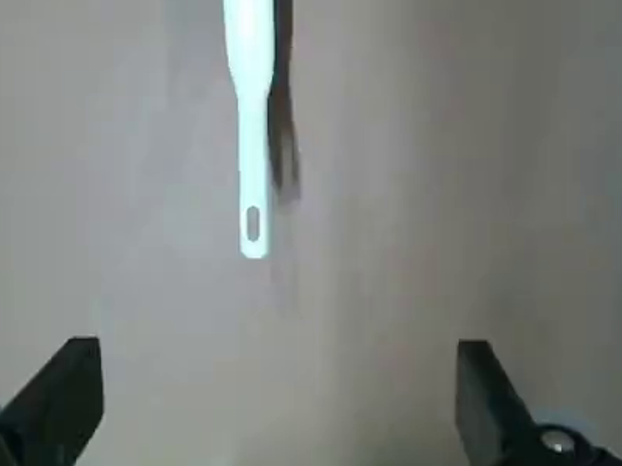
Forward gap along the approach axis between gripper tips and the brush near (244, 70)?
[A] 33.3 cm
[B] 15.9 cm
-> A
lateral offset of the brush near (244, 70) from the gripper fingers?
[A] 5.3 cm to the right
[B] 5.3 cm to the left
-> B
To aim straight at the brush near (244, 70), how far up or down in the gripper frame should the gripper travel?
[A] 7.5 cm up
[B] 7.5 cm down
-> A
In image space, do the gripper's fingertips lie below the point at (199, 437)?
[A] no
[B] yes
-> A
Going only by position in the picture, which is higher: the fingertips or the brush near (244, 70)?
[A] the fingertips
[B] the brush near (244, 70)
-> B
